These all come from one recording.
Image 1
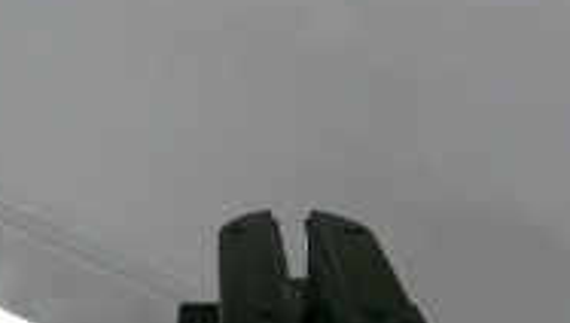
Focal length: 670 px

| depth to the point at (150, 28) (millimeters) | 200 |
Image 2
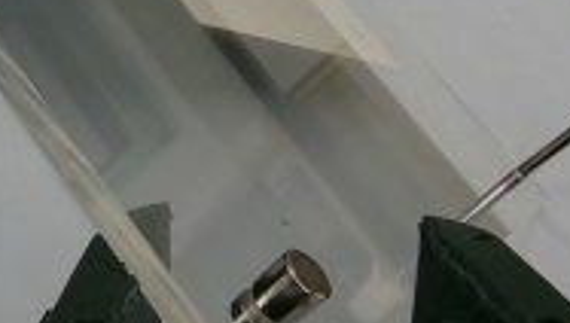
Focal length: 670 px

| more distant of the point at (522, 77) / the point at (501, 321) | point at (522, 77) |
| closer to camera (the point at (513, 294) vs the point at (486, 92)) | point at (513, 294) |
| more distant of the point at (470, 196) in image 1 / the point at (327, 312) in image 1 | point at (470, 196) in image 1 |
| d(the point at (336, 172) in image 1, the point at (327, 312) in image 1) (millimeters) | 95 |
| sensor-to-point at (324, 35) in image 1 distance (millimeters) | 202 |
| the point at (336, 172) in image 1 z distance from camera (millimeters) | 179 |
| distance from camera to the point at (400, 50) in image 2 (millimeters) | 312 |
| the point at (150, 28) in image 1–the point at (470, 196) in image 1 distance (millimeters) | 104 |
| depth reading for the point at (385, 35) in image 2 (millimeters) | 313 |
